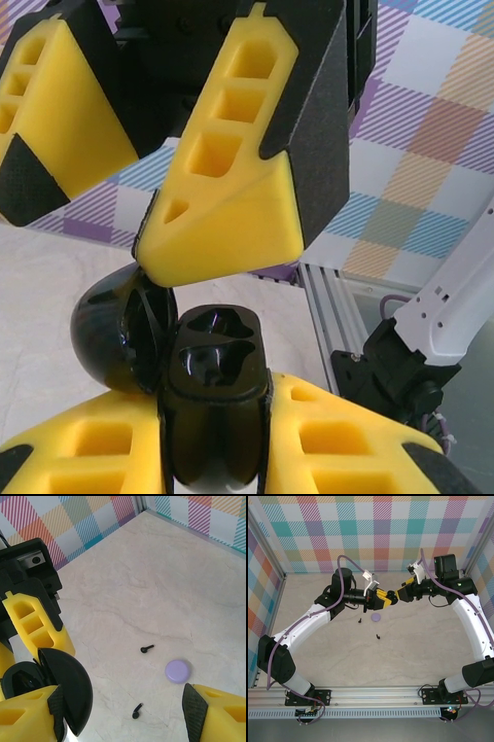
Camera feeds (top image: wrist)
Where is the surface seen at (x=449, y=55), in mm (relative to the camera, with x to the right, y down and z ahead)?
(284, -270, 591)

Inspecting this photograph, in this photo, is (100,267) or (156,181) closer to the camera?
(100,267)

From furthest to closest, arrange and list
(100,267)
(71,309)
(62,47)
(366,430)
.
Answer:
1. (100,267)
2. (71,309)
3. (62,47)
4. (366,430)

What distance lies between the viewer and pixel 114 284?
0.08 m

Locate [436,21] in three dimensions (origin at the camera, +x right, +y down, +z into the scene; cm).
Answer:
(25.5, -30.5, 56.4)

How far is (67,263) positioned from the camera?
1.928ft

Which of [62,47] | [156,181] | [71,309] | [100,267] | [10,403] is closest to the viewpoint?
[62,47]

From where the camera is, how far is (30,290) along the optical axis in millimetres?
523

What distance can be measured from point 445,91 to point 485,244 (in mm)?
343

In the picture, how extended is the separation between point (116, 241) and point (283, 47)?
69.5 cm

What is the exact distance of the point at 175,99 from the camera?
15.8cm

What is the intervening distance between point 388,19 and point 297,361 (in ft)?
1.58

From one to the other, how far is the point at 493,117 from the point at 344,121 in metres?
0.67

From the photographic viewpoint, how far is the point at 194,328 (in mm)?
93

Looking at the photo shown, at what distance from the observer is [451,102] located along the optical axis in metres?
0.63

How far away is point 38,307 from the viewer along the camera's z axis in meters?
0.51

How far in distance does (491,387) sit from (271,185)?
2.355 feet

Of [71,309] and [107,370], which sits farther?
[71,309]

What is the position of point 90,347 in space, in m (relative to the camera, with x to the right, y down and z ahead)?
(-0.028, 0.018, 0.070)

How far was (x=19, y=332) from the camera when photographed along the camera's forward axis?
466 millimetres

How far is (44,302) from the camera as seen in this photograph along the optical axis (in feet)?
1.69

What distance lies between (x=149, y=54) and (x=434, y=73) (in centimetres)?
57.6
